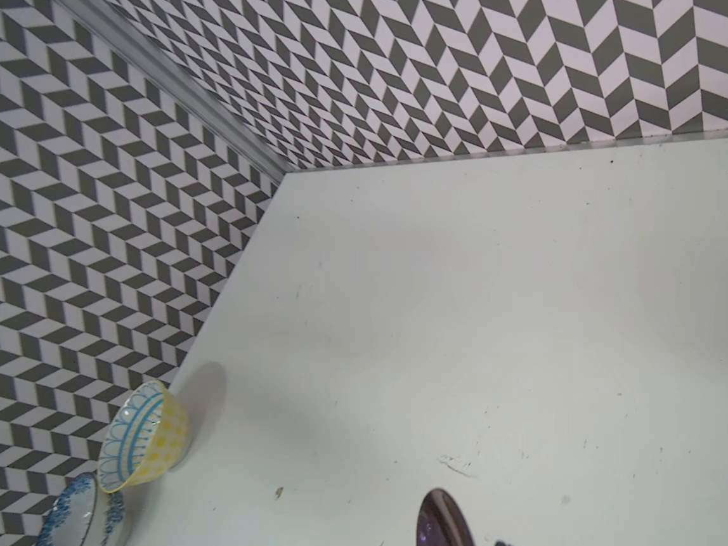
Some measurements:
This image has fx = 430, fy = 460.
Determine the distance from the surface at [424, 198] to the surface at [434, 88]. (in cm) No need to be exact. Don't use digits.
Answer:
ten centimetres
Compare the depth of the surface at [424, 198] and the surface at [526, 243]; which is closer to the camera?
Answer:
the surface at [526, 243]
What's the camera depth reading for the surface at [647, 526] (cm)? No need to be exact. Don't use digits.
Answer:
twenty-one centimetres
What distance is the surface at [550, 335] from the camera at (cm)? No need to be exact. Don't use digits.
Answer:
thirty-one centimetres
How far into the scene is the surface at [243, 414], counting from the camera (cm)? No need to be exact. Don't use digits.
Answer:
fifty centimetres
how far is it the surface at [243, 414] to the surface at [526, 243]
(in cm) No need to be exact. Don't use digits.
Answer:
thirty-five centimetres
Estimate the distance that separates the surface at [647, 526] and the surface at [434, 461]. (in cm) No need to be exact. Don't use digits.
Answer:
fifteen centimetres
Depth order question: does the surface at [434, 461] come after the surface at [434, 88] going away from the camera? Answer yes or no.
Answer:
no
